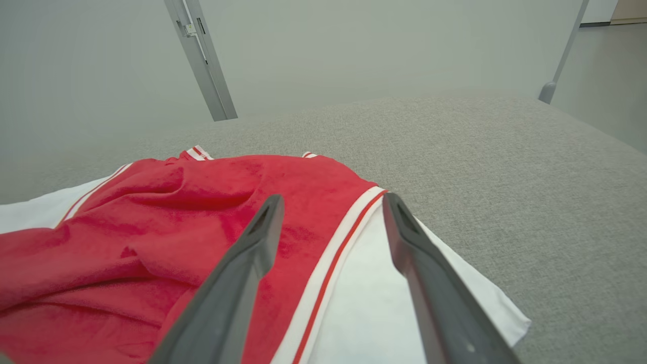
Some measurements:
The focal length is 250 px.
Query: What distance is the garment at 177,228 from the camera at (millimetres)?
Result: about 200 millimetres
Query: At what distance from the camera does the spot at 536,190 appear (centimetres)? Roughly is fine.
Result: about 22 centimetres
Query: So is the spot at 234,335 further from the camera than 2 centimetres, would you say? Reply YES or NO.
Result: YES
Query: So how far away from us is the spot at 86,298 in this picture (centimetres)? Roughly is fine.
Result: about 16 centimetres
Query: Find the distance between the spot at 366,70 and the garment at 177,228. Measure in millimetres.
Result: about 630 millimetres
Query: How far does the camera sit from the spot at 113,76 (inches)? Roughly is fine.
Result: about 25 inches
